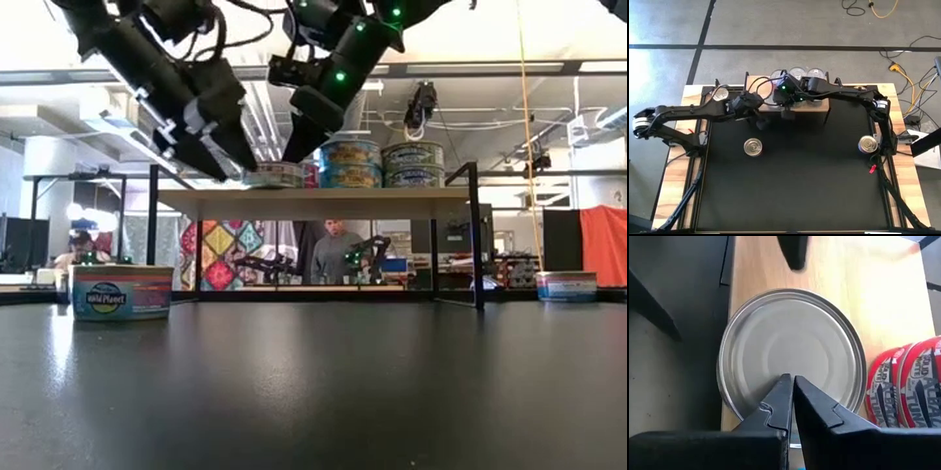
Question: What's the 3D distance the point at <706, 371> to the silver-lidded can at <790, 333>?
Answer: In the real scene, the point at <706, 371> and the silver-lidded can at <790, 333> are separated by 15.7 cm, point to point.

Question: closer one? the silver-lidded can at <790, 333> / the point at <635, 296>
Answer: Of the silver-lidded can at <790, 333> and the point at <635, 296>, nearest the camera position is the point at <635, 296>.

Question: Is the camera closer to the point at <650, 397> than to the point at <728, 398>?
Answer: no

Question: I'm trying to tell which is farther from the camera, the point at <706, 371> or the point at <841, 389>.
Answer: Of the point at <706, 371> and the point at <841, 389>, the camera is farther from the point at <706, 371>.

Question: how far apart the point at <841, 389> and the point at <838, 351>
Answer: The distance of the point at <841, 389> from the point at <838, 351> is about 2.1 cm.

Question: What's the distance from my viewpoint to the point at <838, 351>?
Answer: In camera coordinates, the point at <838, 351> has a depth of 11.9 cm.

